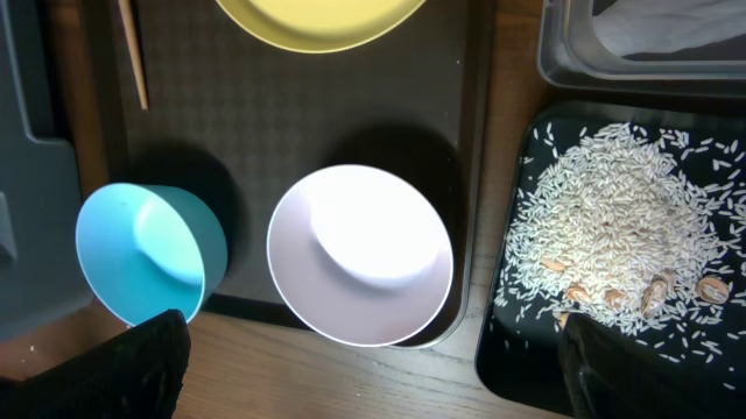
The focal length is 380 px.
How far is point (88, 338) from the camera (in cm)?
39.6
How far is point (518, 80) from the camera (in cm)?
23.1
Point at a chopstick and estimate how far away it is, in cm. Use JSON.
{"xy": [135, 44], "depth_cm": 29.3}
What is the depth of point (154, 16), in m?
0.285
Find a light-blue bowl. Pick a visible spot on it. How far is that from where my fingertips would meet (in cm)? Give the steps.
Where the fingertips would meet: at (368, 346), depth ~ 9.5 cm
Light-blue bowl: at (152, 244), depth ~ 33.5 cm
Forward = object depth - fingertip depth = 33.5 - 9.5 = 24.0 cm
Right of the fingertips ~ -19.3 cm
Down from the fingertips ~ -0.2 cm
Total distance = sqrt(forward**2 + right**2 + down**2) = sqrt(24.0**2 + (-19.3)**2 + (-0.2)**2) = 30.8 cm
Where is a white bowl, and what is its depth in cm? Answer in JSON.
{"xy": [361, 254], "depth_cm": 27.8}
